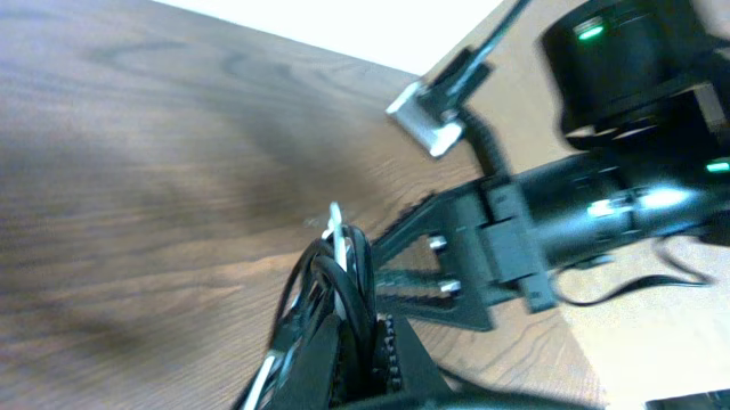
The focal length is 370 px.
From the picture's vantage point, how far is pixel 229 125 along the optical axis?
16.06 inches

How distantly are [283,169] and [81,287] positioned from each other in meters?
0.230

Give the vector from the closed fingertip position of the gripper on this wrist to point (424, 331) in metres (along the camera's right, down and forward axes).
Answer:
(0.073, 0.125, 0.369)

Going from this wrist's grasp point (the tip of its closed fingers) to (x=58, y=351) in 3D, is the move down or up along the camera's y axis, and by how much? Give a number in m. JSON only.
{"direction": "down", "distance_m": 0.056}

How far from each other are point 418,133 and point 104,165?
25.8 centimetres

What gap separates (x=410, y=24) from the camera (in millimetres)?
707

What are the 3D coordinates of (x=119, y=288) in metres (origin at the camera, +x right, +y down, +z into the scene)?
(-0.178, 0.060, 0.263)

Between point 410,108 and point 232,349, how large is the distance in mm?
235

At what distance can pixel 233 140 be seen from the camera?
0.402 m

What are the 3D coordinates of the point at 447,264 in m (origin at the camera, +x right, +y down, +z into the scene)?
(0.037, 0.027, 0.169)

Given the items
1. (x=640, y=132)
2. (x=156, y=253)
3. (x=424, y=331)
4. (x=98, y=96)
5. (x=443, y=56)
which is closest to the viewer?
(x=640, y=132)

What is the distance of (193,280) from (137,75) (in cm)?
21.3

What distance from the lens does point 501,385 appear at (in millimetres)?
518

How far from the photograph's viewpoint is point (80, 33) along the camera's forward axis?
1.106 feet

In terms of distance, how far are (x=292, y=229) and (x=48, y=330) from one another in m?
0.215

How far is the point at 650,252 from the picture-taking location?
2.179ft

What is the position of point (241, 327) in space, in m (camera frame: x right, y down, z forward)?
(-0.106, 0.103, 0.311)

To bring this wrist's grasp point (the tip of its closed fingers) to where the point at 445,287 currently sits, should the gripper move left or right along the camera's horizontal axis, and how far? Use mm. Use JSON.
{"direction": "right", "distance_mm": 37}

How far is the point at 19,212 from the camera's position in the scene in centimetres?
24.5

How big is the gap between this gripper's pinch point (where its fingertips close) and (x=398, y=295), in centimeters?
8.7

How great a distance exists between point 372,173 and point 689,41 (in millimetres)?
415

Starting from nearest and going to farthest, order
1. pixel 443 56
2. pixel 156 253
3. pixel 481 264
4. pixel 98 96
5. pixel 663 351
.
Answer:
pixel 481 264, pixel 156 253, pixel 98 96, pixel 663 351, pixel 443 56

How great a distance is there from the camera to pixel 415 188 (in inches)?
24.54

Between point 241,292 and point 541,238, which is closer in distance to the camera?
point 541,238

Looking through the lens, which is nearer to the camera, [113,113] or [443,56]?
[113,113]

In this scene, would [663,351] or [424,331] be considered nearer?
[424,331]

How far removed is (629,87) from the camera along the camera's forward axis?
176mm
